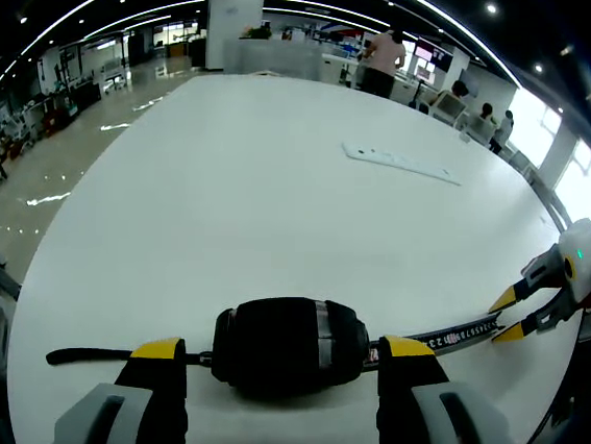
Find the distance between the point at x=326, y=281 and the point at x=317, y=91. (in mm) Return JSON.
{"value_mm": 655}
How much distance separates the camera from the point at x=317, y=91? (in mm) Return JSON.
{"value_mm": 632}
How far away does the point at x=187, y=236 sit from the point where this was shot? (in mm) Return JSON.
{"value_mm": 200}
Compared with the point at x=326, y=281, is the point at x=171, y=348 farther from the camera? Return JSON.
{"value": false}
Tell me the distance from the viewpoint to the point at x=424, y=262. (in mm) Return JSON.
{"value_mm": 227}
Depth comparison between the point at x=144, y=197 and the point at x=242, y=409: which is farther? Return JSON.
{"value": "point at x=144, y=197"}
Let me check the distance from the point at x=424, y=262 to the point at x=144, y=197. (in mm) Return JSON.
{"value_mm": 346}
